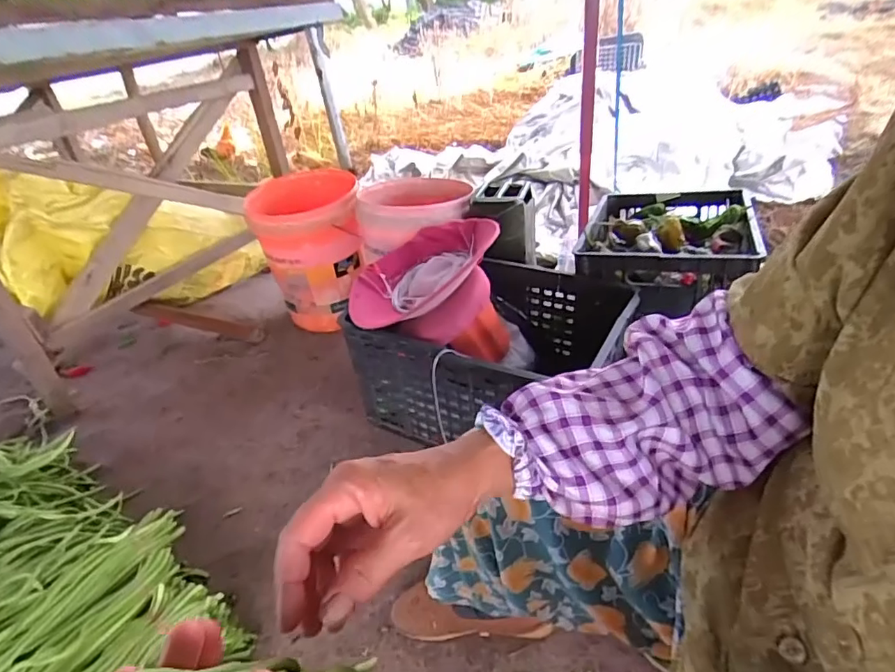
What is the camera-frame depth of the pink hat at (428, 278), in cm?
105.4
